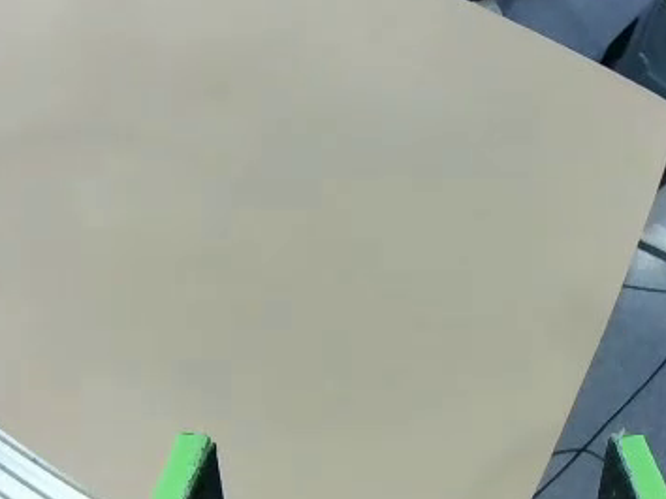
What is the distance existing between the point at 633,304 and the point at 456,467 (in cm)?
110.1

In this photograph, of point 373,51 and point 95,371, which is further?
point 373,51

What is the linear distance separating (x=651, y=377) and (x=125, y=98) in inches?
51.55

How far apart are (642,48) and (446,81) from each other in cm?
72.6

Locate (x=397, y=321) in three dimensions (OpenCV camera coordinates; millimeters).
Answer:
(56, 63, 595)

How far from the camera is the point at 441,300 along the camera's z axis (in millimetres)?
598

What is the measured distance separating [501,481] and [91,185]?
1.535 ft

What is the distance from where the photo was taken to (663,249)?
1506mm

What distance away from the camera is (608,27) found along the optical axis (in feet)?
5.438

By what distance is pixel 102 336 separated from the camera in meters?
0.597

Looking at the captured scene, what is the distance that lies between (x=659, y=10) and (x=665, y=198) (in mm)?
381

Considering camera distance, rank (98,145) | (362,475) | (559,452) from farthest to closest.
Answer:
(559,452), (98,145), (362,475)

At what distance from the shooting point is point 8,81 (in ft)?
2.182

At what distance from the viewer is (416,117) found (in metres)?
0.641

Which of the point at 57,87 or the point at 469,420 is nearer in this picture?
the point at 469,420

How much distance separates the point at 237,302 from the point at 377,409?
6.07 inches

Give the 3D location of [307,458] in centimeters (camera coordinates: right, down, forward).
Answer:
(-2.4, 17.9, 56.8)

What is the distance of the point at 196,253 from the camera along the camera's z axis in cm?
61.4

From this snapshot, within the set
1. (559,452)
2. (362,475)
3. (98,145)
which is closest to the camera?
(362,475)

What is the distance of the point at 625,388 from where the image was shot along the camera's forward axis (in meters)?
1.437

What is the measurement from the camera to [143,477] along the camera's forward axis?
566 millimetres

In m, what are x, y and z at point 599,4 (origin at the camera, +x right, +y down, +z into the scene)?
(0.712, -0.674, 1.676)
